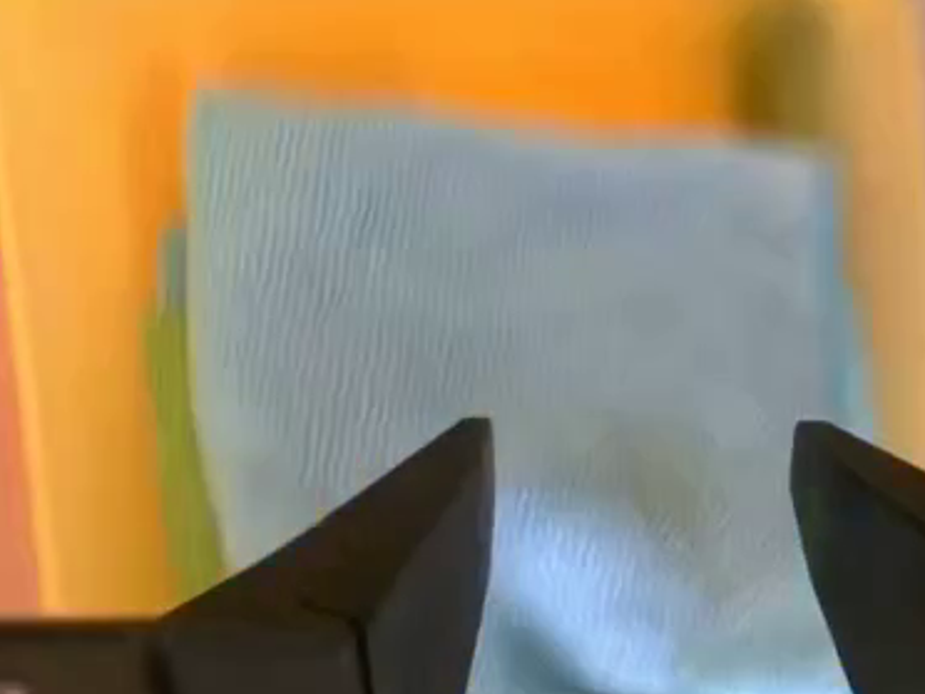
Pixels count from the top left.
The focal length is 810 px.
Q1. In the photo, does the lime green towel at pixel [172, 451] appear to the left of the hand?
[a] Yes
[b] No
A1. [a]

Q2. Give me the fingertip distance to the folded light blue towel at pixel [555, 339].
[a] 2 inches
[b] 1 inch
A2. [a]

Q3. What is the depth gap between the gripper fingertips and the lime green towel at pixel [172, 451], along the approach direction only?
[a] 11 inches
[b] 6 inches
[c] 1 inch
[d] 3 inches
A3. [d]

